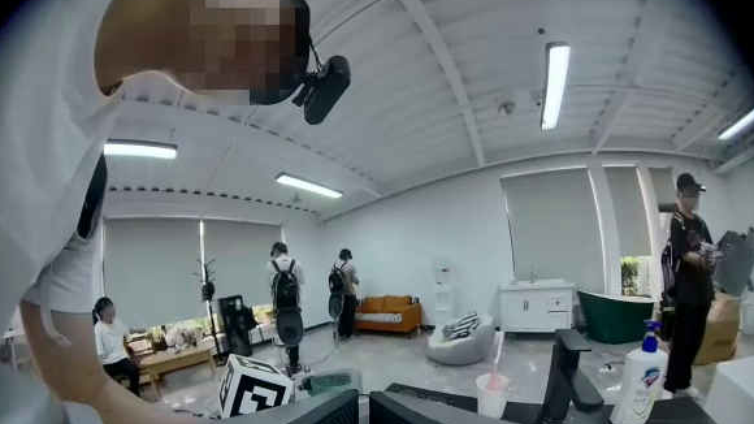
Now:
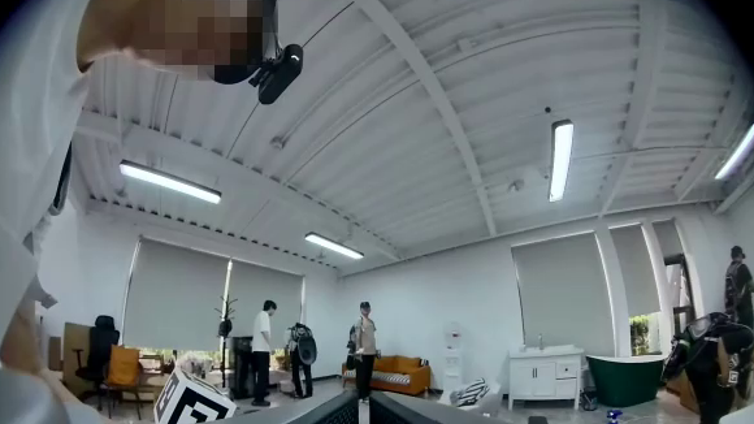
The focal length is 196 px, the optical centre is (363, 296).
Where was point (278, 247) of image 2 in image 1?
[250, 198]
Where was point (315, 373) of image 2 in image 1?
[307, 323]
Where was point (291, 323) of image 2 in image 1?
[275, 277]
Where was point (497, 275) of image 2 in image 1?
[486, 207]
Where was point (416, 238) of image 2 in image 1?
[398, 171]
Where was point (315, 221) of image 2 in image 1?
[285, 160]
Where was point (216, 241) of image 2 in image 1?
[182, 202]
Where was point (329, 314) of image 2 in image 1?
[312, 261]
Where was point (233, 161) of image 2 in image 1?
[185, 109]
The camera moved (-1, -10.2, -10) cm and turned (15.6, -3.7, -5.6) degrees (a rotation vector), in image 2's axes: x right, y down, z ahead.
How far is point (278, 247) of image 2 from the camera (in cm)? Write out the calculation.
Same point in image 1: (250, 198)
Lens distortion: too large to triangulate
Depth ≈ 379.7 cm
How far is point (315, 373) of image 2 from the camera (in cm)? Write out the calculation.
Same point in image 1: (307, 323)
Lens distortion: small
Corrected for the turn = (307, 323) rotated by (-15.6, 3.7, 5.6) degrees = (312, 374)
Shift in x = 312 − 315 = -3 px, too small to triangulate
Depth ≈ 430.4 cm
